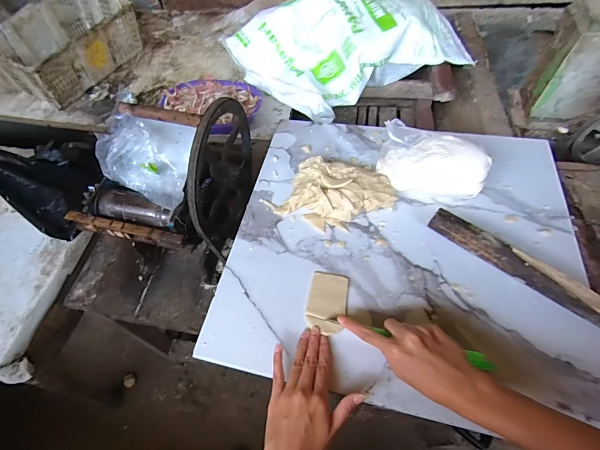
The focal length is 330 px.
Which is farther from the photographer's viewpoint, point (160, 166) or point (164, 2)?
point (164, 2)

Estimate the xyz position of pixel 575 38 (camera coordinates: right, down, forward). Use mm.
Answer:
(594, -407, 785)

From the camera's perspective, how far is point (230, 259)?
51.3cm

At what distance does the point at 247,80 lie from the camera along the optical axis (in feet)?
3.551

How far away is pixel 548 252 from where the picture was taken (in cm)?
51.1

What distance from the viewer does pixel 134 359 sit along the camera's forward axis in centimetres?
116.5

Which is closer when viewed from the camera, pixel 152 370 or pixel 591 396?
pixel 591 396

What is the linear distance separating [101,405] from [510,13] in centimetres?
216.8

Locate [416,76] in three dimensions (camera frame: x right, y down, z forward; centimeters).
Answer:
(37.7, -48.8, 113.4)

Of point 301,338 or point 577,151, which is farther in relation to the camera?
point 577,151

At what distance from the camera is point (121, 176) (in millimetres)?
564

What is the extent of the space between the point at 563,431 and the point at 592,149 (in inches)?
33.24

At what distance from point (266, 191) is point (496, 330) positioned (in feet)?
1.297

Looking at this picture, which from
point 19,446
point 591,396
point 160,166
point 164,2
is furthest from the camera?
point 164,2

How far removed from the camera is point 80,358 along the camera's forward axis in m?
1.138

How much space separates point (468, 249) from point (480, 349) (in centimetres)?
13.5

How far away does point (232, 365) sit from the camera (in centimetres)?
42.2

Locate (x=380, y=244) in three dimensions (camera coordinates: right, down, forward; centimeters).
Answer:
(12.2, 3.0, 52.1)

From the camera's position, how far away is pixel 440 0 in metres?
1.489

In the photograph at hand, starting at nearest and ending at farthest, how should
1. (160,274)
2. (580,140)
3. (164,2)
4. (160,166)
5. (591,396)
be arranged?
1. (591,396)
2. (160,166)
3. (160,274)
4. (580,140)
5. (164,2)

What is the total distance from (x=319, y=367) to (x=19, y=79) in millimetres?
1365

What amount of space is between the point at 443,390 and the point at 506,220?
30.4 cm

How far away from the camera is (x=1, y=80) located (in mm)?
1094
